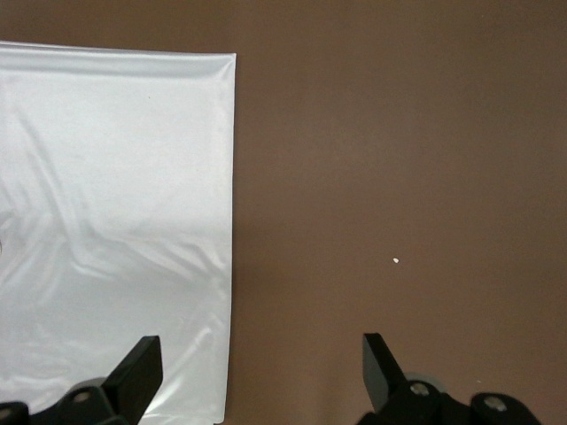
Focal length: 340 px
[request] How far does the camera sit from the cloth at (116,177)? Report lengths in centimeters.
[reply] About 61.2 centimeters.
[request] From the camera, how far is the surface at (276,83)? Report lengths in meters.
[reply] Roughly 0.605 meters from the viewpoint.
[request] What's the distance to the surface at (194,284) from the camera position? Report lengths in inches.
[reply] Approximately 24.9 inches.
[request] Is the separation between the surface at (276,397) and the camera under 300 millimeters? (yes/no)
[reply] No.
